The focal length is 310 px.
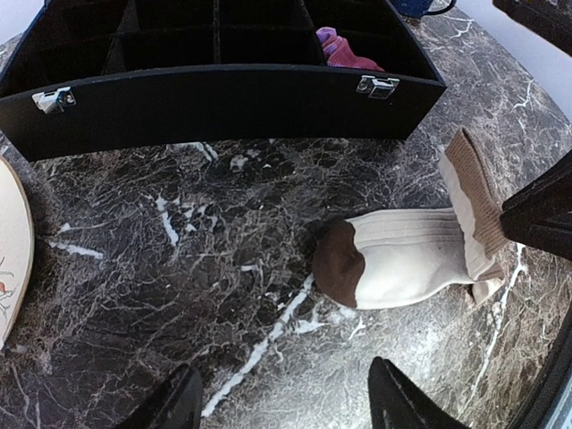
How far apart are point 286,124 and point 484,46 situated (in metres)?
0.47

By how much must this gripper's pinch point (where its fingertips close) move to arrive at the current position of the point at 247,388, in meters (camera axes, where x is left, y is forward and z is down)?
(0.022, 0.082, 0.057)

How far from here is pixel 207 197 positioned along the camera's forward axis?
0.717 ft

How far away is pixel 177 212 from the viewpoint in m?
0.21

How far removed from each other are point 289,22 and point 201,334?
0.30 metres

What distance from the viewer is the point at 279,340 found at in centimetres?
18.8

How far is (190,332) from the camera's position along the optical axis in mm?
182

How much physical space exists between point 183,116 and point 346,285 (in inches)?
6.31

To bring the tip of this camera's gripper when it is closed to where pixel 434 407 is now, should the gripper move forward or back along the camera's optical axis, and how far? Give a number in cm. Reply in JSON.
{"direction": "back", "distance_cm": 3.4}

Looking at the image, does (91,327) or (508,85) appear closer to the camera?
(91,327)

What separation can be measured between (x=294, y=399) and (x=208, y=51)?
27.6 cm

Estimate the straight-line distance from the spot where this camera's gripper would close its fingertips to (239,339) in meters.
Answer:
0.10

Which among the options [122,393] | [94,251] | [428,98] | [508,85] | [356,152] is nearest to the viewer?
[122,393]

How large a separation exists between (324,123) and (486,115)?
0.25 metres

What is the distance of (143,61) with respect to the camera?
22.9 centimetres

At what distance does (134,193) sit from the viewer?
211 mm

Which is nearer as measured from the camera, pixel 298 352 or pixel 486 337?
pixel 298 352

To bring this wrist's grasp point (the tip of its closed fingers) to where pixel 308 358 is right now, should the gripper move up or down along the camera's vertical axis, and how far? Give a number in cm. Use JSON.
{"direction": "down", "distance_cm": 4.2}

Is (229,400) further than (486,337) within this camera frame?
No

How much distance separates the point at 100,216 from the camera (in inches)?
7.88

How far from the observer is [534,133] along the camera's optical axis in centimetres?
33.4

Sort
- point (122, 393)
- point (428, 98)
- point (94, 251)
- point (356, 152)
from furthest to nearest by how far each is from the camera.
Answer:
1. point (356, 152)
2. point (428, 98)
3. point (94, 251)
4. point (122, 393)

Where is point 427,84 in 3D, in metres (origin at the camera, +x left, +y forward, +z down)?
(-0.113, 0.199, -0.099)

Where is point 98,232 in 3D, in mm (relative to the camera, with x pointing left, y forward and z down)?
(130, 196, 12)

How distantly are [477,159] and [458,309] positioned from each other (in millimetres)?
140

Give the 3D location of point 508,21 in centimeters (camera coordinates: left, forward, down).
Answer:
(-48.0, 42.5, -40.7)

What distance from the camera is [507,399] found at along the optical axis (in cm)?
18.6
